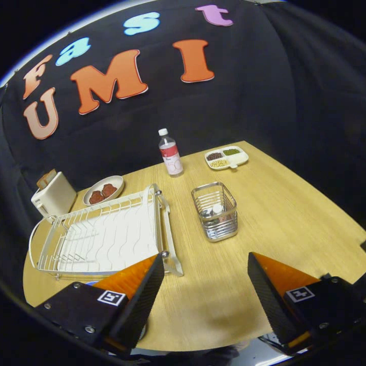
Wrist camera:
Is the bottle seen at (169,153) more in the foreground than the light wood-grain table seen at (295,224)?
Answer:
no
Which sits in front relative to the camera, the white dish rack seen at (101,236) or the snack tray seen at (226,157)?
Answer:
That's the white dish rack.
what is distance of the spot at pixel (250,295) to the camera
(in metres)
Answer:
Close to 0.187 metres.
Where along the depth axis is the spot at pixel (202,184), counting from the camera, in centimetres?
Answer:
Roughly 52.1 centimetres from the viewpoint.
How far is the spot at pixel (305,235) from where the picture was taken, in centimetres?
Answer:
Estimated at 24.9 centimetres.
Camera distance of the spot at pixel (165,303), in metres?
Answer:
About 0.209 metres.
